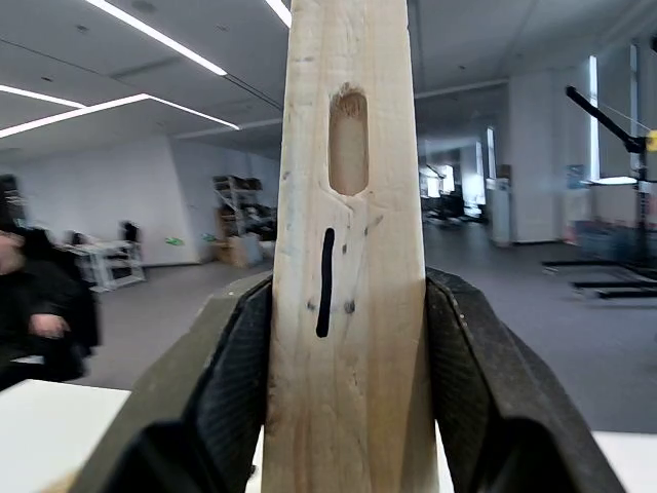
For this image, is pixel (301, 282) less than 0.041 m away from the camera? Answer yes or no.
No.
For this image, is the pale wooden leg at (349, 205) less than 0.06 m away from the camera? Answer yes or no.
No.
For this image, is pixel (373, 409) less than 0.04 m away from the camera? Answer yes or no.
No.
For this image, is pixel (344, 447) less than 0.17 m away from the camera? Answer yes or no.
Yes.
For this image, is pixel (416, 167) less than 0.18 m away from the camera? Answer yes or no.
Yes.
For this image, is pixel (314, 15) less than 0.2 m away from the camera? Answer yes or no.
Yes.
